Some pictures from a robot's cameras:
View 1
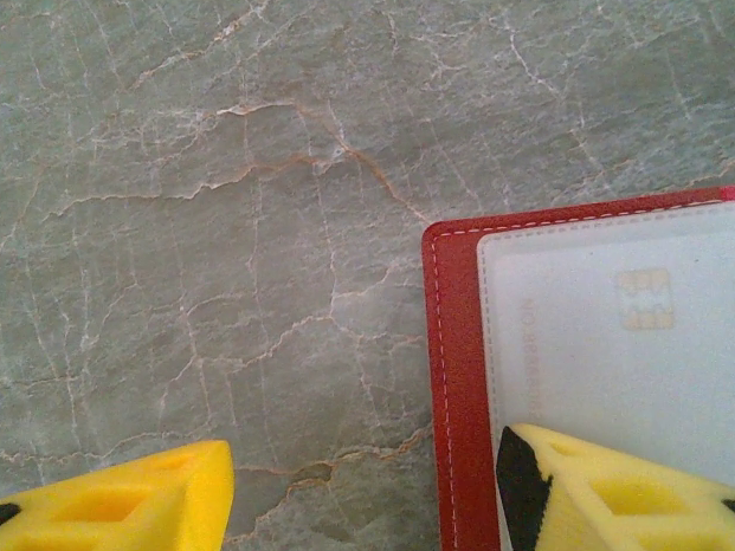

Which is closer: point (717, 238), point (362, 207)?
point (717, 238)
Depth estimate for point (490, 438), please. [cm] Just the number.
9.9
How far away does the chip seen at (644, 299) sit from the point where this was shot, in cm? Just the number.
9.1
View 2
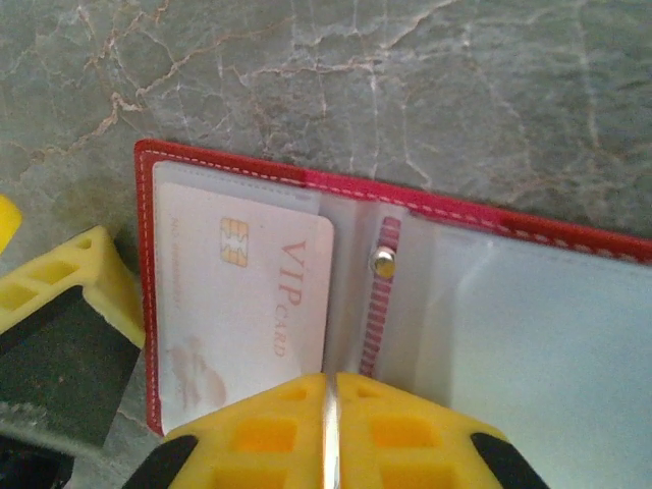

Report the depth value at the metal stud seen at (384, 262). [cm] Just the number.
8.5
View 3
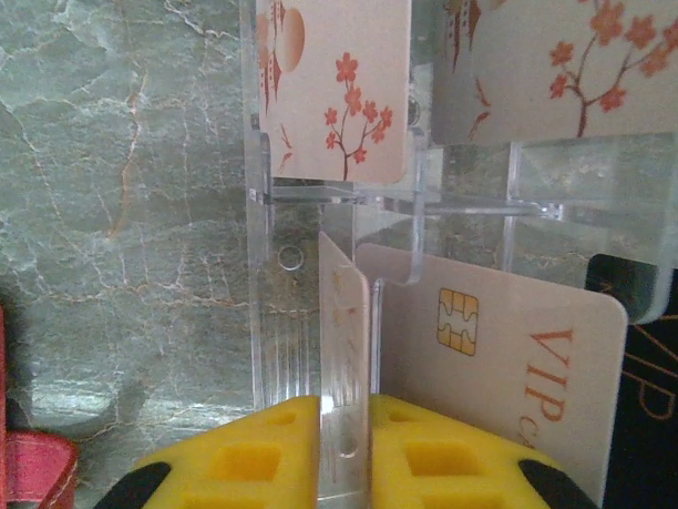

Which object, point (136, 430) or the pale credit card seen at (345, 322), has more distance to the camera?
point (136, 430)
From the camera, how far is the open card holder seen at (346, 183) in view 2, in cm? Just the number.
8.6
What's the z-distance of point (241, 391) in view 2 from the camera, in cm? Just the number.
11.2
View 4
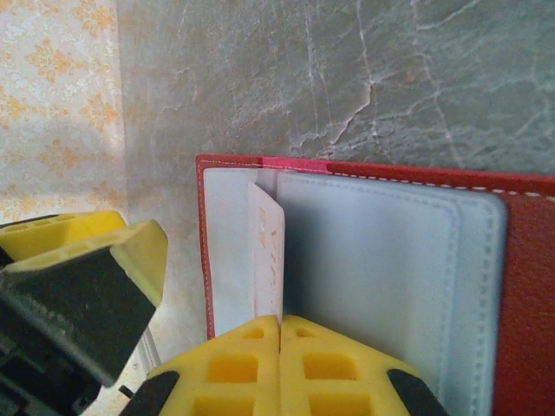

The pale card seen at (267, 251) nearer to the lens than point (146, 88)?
yep
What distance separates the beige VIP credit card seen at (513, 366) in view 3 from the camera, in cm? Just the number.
7.2
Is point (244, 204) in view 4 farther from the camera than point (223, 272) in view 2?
yep
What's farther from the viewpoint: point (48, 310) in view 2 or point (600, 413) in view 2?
point (48, 310) in view 2
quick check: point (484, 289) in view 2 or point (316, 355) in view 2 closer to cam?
point (484, 289) in view 2
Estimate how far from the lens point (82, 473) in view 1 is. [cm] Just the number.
13.3
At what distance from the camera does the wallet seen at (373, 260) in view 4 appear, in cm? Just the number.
7.7
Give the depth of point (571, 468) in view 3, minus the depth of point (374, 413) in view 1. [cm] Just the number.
-4.5
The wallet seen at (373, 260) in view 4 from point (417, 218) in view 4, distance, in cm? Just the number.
1.6
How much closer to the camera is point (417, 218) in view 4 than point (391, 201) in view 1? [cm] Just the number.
4.9
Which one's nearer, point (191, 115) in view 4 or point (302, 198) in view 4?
point (302, 198) in view 4
